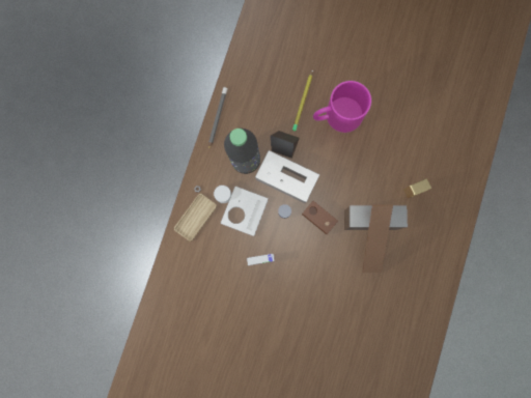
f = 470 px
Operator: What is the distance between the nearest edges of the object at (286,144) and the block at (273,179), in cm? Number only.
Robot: 0.8
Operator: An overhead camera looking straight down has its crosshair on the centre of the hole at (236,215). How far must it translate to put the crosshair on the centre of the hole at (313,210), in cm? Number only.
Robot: 16.8
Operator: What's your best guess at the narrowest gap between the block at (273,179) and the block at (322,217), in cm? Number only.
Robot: 0.9
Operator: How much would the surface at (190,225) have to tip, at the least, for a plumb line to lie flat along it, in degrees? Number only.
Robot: 90
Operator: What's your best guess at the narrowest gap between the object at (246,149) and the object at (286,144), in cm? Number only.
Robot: 2.7
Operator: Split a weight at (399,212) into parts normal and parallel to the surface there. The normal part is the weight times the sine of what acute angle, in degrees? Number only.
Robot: 90
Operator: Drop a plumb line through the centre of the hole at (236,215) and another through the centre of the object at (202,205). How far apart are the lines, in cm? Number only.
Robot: 9.1
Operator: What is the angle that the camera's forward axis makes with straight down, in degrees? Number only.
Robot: 8
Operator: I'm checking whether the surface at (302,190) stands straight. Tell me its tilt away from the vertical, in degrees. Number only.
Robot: 90
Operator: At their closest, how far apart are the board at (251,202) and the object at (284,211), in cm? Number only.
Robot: 3.0
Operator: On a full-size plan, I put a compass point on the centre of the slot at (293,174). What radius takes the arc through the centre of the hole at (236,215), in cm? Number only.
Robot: 15.3
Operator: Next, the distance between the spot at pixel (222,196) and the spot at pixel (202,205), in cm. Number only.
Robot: 5.8
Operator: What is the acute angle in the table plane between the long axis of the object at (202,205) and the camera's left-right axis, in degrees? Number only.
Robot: 55
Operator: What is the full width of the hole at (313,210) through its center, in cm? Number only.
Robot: 1.9
